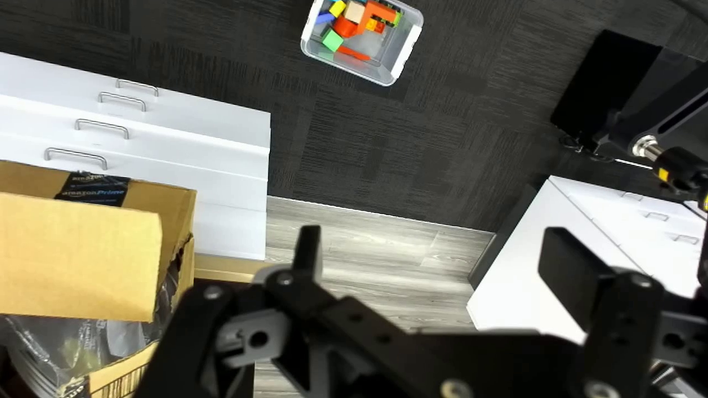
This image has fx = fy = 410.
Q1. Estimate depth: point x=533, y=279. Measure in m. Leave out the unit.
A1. 1.70

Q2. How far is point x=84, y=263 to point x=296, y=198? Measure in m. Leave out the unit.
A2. 1.34

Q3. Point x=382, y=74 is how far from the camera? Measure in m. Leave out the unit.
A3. 1.35

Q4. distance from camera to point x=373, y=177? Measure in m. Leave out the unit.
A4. 1.69

